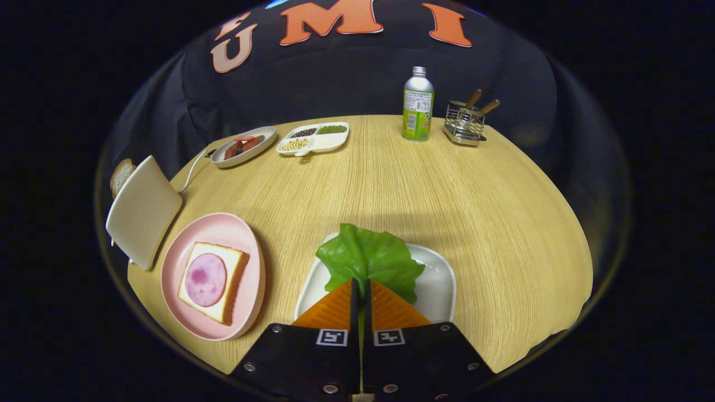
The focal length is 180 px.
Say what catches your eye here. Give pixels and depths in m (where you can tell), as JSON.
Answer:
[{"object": "pink plate", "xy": [246, 240], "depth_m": 0.193}, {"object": "wire utensil holder", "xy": [465, 123]}, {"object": "round wooden table", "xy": [491, 223], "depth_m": 0.201}, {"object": "white tray", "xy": [438, 282], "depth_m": 0.152}, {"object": "cream toaster", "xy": [143, 211]}, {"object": "green lettuce leaf", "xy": [368, 258], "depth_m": 0.146}]

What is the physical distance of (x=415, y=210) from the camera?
0.227 metres

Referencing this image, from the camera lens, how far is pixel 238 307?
13.0 centimetres

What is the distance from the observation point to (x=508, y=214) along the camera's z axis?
207 millimetres

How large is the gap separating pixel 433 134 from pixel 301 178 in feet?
1.044

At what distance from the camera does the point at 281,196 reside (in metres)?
0.264

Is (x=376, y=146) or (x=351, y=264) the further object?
(x=376, y=146)

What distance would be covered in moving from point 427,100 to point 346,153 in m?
0.197

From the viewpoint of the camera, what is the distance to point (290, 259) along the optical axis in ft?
0.628

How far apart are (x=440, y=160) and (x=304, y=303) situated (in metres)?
0.319

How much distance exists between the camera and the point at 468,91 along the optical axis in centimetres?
42.9

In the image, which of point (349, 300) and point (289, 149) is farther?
point (289, 149)

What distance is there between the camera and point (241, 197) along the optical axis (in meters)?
0.272

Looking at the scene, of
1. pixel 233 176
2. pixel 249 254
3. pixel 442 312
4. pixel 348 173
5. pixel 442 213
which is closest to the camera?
pixel 442 312

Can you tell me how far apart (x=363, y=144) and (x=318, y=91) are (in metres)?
0.411

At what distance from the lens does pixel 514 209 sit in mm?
212

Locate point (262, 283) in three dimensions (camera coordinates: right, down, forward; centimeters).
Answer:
(-9.9, 8.5, 14.7)

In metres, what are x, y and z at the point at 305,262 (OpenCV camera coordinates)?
(-0.064, 0.068, 0.188)
